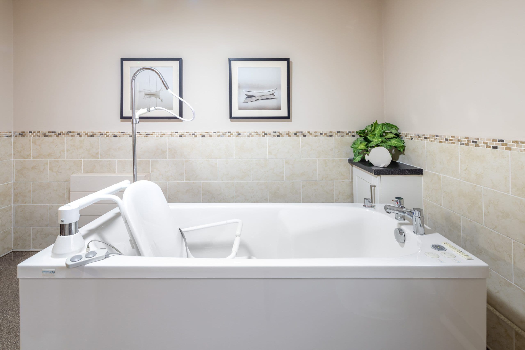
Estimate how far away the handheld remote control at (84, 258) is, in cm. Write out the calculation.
Edge pixels: (65, 263), (109, 252)
Actual span parallel to the image plane: about 16.5 cm
Span in pixels = sqrt((109 - 65)^2 + (263 - 252)^2) = 45 px
Focal length: about 300 px
Depth = focal length * actual span / span in pixels = 300 * 16.5 / 45 = 110.0 cm
